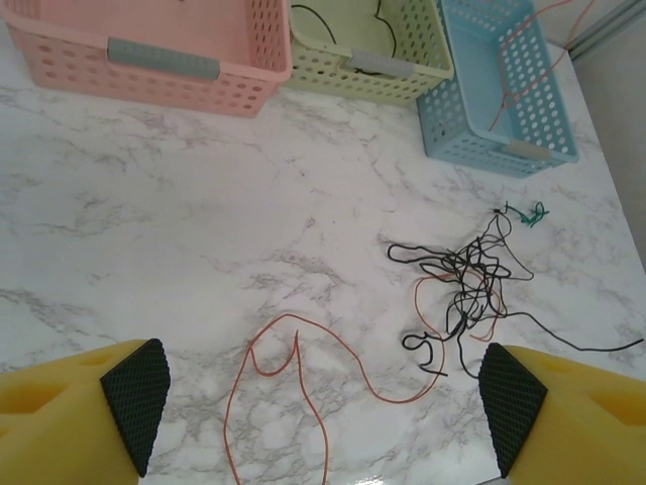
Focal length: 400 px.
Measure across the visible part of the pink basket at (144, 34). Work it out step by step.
Physical size ≈ 20.4 cm
Edges: (25, 58), (290, 58)
Size in the image = 290 - 25 = 265 px
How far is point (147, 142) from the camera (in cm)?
35.5
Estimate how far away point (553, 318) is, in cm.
53.0
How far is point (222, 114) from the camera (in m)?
0.395
